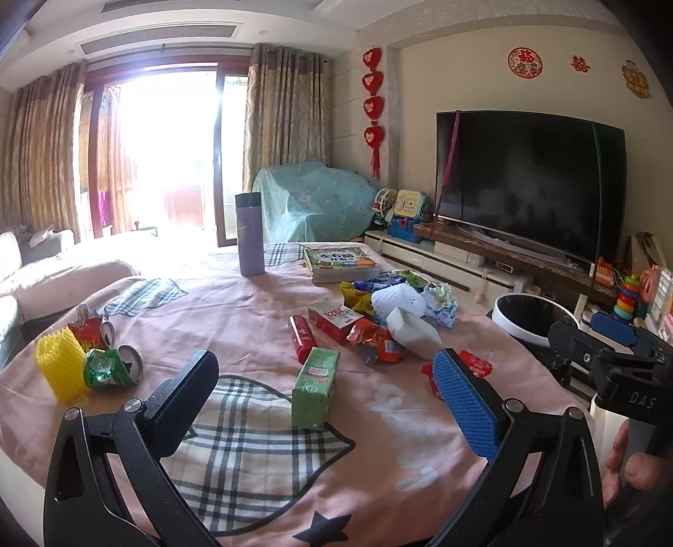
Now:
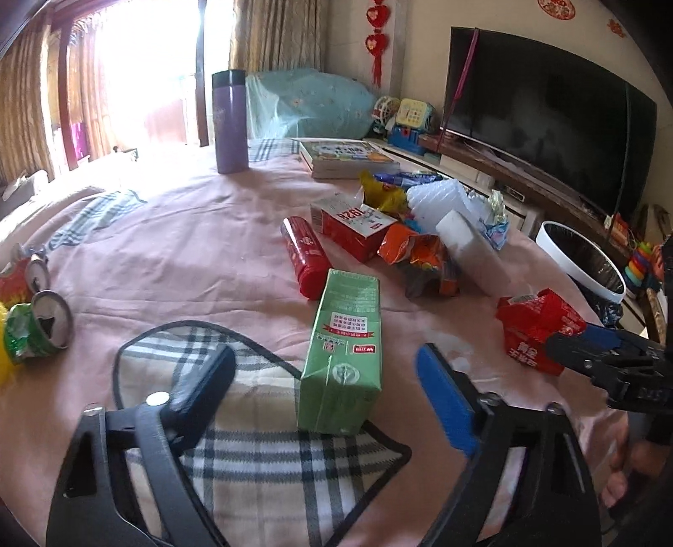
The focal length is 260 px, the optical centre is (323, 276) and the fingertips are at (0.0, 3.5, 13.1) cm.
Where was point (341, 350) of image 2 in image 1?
[311, 381]
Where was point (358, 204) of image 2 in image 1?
[339, 305]
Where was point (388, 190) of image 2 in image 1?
[359, 295]
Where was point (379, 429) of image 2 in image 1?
[337, 430]
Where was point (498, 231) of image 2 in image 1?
[444, 314]
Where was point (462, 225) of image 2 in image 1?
[399, 317]
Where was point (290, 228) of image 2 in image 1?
[293, 323]
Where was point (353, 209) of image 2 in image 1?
[336, 309]
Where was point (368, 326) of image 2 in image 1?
[328, 373]
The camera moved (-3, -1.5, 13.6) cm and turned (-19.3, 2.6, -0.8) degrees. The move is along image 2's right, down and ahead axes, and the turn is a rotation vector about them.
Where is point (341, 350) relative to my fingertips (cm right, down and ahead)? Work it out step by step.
In image 1: (311, 381)
Lens distortion: too large to triangulate
Depth by eye ≈ 10.6 cm
Right of the camera = (x - centre x) × depth / focal length = (341 - 323) × 10.6 / 260 = 0.7 cm
Down from the camera = (y - centre y) × depth / focal length = (350 - 276) × 10.6 / 260 = 3.0 cm
Offset = (right, down, depth) - fingertips = (0.7, 3.0, 10.6) - (0.0, 3.5, 13.1) = (0.7, -0.5, -2.5) cm
Between the fingers? maybe
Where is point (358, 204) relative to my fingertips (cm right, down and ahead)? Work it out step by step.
In image 1: (339, 305)
Lens distortion: small
With the camera's turn undone = (339, 305) rotated by (19.3, -2.6, 0.8) degrees = (327, 216)
Disparity in x = 327 - 358 = -31 px
Pixels from centre = 327 - 323 = 4 px
Depth = (focal length × move right - pixels from centre × move ahead) / disparity = (260 × (-3) - 4 × 13.6) / (-31) = (-780 - 54.4) / (-31) = -834.4 / (-31) = 26.9 cm
Right of the camera ≈ 3.7 cm
Down from the camera ≈ -7.7 cm
Offset = (right, down, depth) - fingertips = (3.7, -7.7, 26.9) - (0.0, 3.5, 13.1) = (3.7, -11.2, 13.8) cm
Between the fingers? no
